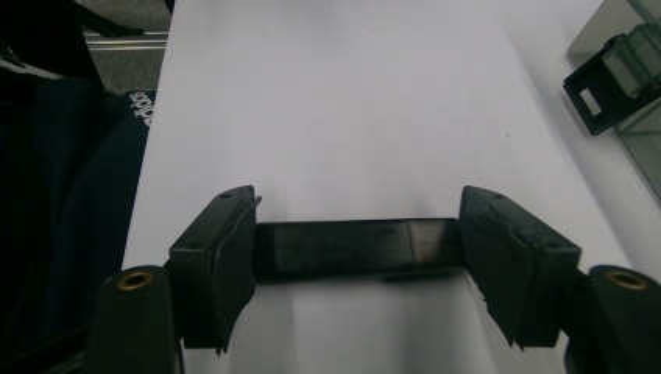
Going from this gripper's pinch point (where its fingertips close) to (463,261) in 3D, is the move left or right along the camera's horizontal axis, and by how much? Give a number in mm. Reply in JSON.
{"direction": "right", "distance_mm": 26}

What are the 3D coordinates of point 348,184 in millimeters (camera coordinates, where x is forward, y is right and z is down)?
(119, 6, -1)

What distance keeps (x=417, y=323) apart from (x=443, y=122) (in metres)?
0.077

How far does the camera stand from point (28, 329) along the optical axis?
0.507 ft

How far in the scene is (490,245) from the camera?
0.239 feet

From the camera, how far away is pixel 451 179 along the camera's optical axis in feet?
0.397

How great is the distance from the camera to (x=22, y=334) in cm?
15.3

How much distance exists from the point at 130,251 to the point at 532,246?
0.108m

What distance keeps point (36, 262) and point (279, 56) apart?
0.508 ft

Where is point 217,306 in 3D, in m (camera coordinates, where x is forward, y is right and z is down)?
(0.061, -0.020, 0.022)

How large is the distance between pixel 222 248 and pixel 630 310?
0.218ft

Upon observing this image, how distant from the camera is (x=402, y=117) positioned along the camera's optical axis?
13.4 centimetres

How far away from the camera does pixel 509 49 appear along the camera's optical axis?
0.513ft

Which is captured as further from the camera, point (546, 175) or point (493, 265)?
point (546, 175)

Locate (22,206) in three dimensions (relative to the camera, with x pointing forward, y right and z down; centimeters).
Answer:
(17.1, -15.6, 1.0)

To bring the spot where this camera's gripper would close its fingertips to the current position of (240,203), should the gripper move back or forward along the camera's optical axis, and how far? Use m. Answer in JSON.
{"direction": "back", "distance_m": 0.033}

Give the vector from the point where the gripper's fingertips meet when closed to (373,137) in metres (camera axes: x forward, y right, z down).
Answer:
(0.016, 0.008, -0.025)

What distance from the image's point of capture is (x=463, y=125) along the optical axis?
13.3 cm

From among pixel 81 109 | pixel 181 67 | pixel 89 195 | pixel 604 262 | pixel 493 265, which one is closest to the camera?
pixel 493 265

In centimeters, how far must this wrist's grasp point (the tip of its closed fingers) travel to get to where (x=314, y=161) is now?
2.4

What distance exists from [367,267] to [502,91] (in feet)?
0.346

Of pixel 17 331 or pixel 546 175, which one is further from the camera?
pixel 17 331

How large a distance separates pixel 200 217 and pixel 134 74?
1.308 m

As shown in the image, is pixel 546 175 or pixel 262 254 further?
pixel 546 175

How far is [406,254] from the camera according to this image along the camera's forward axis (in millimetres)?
87

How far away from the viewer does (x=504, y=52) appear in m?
0.156

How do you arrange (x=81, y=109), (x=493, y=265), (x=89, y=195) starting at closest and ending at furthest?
(x=493, y=265)
(x=89, y=195)
(x=81, y=109)
